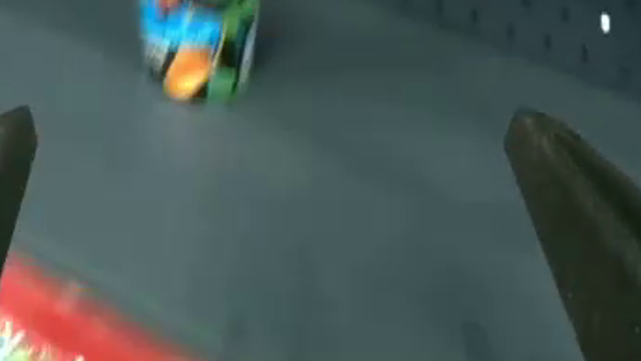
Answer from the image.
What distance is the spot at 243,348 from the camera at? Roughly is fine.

About 28 cm.

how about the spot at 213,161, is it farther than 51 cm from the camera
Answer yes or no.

no

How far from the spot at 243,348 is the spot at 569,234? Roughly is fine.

About 19 cm.

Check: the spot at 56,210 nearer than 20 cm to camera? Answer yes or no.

no

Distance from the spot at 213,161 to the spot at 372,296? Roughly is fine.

Close to 11 cm.

